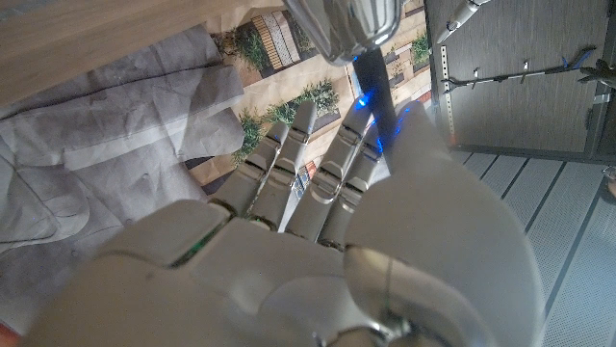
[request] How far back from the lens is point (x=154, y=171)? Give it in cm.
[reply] 50.2
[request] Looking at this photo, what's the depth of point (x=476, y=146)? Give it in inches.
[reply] 80.8
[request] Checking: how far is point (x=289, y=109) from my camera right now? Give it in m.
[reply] 0.622
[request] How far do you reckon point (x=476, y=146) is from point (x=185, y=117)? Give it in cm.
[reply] 243.8
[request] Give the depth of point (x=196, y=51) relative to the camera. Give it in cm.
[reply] 50.0
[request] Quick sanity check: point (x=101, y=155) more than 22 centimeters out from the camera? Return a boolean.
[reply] True
